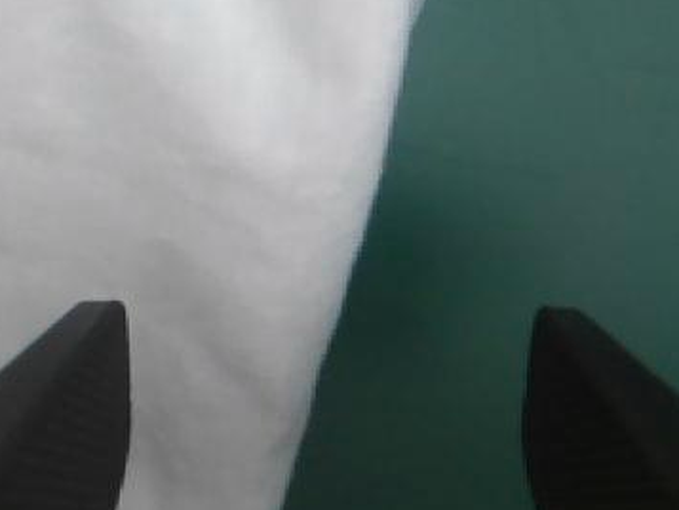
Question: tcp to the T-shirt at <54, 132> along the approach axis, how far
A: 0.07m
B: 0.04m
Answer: B: 0.04m

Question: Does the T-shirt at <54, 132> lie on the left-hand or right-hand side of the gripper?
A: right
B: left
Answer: B: left

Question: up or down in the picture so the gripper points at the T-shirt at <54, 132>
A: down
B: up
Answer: B: up

